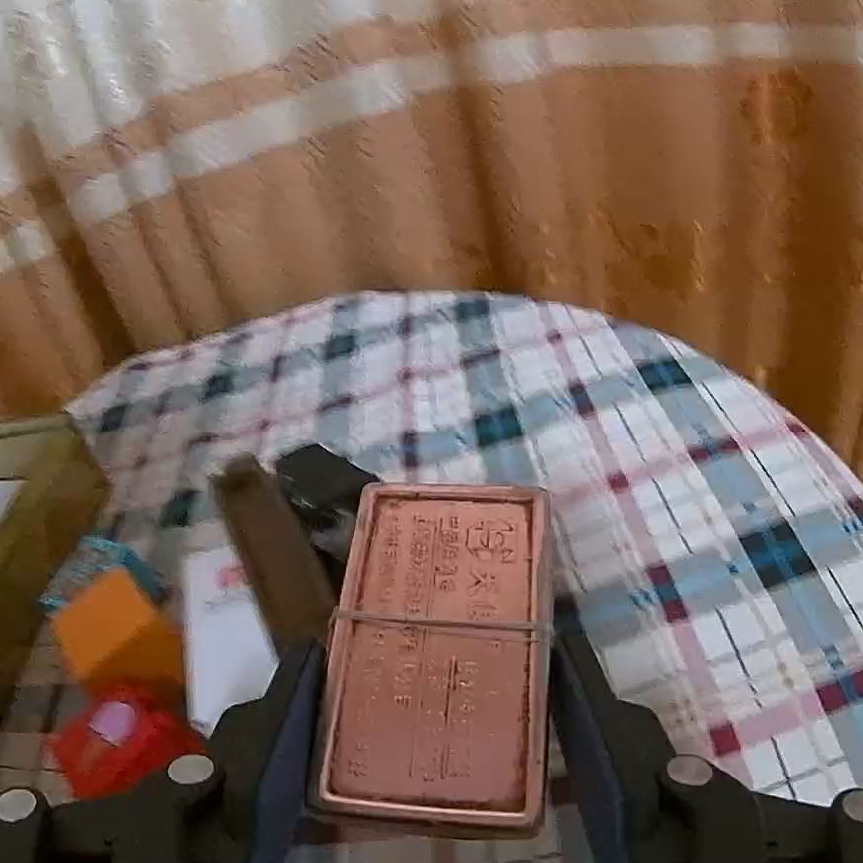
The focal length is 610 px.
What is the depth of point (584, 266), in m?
0.48
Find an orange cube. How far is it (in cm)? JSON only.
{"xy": [115, 636], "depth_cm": 18.2}
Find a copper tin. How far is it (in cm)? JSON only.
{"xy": [435, 727], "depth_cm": 10.3}
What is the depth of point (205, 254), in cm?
42.4
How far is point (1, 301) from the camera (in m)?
0.48
